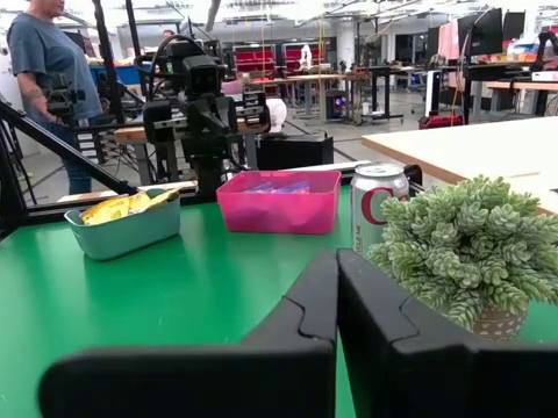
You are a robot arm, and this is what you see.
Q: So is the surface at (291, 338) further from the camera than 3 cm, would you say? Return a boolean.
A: True
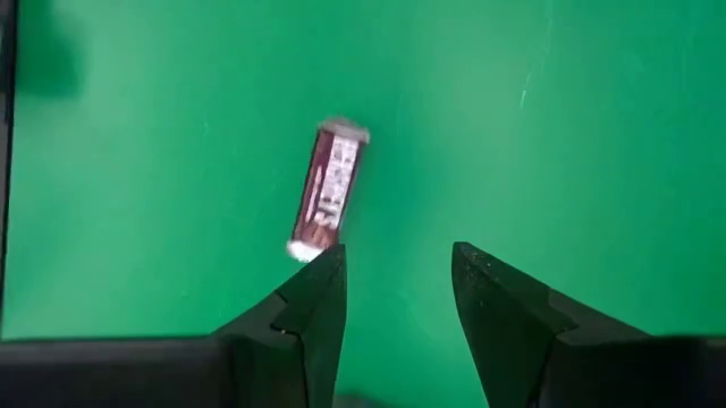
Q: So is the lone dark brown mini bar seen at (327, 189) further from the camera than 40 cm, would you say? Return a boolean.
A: False
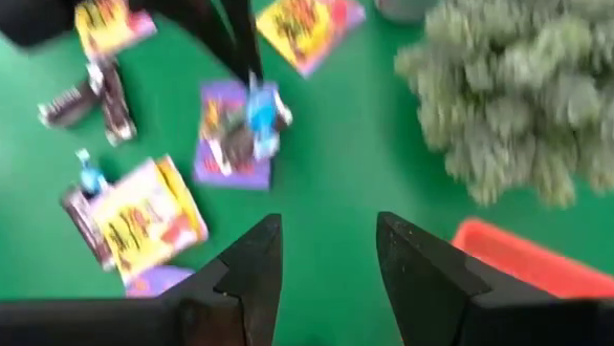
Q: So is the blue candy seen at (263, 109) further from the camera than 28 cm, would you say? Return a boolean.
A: False
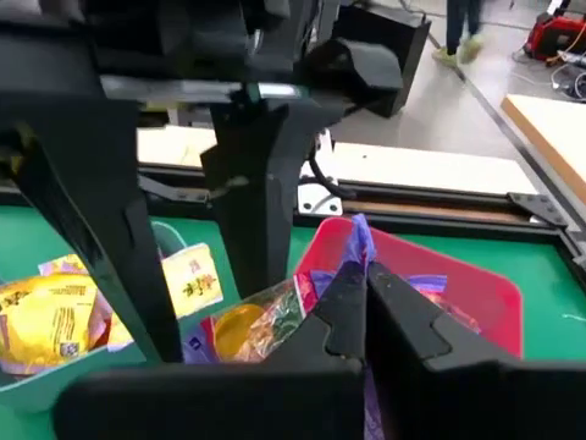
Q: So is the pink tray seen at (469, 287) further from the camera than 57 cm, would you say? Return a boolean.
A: False
